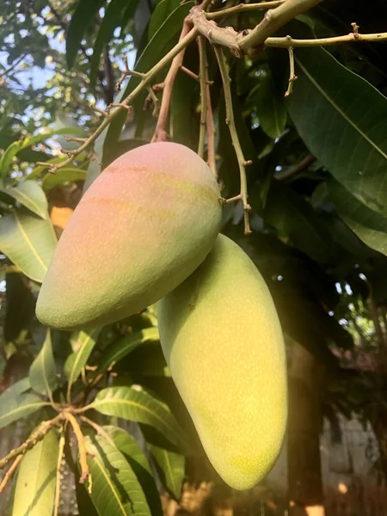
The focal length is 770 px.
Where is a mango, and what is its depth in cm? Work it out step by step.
Location: (228, 362)
Endpoints: (219, 235), (248, 488)
Size in the image = √((248 − 219)² + (488 − 235)²) = 255 px
Physical size ≈ 13.5 cm
Depth = focal length × physical size / size in the image = 770 × 13.5 / 255 = 40.8 cm
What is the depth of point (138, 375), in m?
0.690
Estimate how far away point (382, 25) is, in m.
0.569
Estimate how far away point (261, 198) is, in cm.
67.2
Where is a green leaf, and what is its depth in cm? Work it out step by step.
Location: (138, 410)
Endpoints: (99, 392), (181, 430)
Size in the image = √((181 − 99)² + (430 − 392)²) = 90 px
Physical size ≈ 7.4 cm
Depth = focal length × physical size / size in the image = 770 × 7.4 / 90 = 63.3 cm
